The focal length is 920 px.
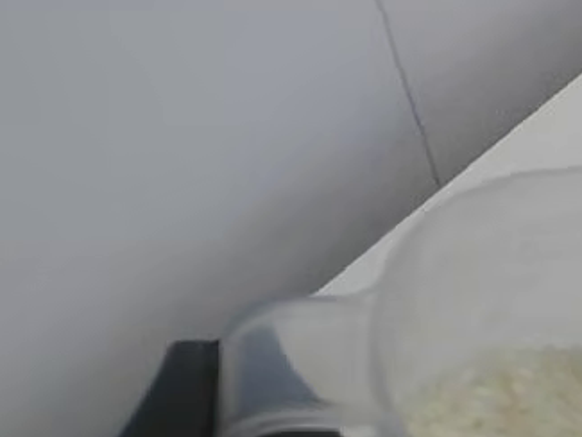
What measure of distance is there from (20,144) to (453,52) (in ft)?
0.972

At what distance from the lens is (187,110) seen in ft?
1.633

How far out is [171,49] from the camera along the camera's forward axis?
1.576 ft

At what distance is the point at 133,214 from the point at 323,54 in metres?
0.148

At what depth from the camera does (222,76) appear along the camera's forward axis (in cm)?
50.6

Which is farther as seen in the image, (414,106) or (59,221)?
(414,106)

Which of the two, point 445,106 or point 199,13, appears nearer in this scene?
point 199,13

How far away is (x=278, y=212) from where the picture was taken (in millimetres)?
560

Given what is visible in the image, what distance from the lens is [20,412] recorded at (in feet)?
1.617

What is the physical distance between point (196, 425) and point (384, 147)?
1.673 ft

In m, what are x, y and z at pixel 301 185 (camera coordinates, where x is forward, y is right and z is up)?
(0.565, 0.006, 0.020)

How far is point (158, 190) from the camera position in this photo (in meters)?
0.503

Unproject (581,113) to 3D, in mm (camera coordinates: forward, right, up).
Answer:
(568, 174, 63)

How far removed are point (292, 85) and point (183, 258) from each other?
0.119m

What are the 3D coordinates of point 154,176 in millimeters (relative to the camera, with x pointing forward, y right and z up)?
(499, -74, 23)

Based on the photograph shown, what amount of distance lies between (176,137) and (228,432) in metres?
0.408

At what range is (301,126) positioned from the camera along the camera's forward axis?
55.1cm

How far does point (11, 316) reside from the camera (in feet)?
1.553

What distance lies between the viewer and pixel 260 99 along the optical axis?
1.728 ft

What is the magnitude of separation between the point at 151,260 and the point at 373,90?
0.176 meters
